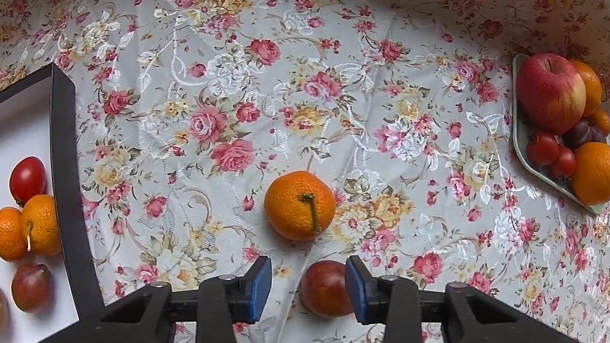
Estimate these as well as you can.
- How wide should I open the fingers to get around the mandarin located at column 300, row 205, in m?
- 0.043 m.
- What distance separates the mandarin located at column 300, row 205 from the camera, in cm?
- 18.1 cm.
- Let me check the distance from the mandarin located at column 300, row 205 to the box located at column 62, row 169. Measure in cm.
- 16.4 cm.
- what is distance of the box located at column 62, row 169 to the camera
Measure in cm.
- 16.2 cm.
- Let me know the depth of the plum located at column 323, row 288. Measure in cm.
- 17.5 cm.
